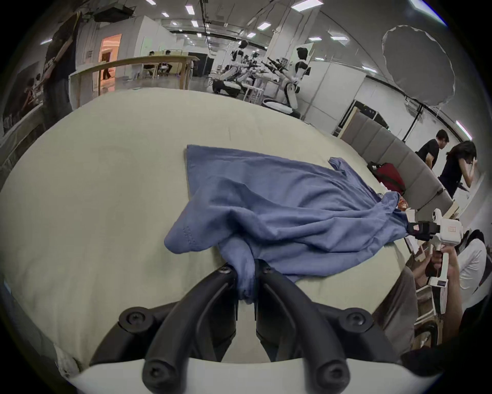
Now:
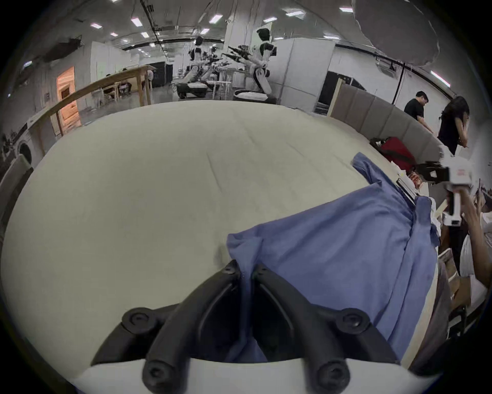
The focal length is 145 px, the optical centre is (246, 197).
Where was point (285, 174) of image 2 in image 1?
[271, 146]
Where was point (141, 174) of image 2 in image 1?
[189, 123]
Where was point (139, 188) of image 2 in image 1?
[187, 128]
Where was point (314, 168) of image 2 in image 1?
[293, 151]
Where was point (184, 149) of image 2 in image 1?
[216, 121]
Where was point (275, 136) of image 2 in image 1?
[276, 131]
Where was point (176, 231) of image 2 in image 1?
[204, 145]
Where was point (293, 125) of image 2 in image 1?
[295, 131]
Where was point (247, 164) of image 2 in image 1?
[249, 136]
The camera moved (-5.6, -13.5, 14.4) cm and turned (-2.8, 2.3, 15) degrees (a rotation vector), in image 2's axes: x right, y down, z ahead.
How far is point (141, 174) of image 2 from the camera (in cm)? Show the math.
Match in image 1: (189, 123)
Lens distortion: too large to triangulate
Depth ≈ 19.2 cm
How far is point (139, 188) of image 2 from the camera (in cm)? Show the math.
Match in image 1: (187, 128)
Lens distortion: too large to triangulate
Depth ≈ 17.2 cm
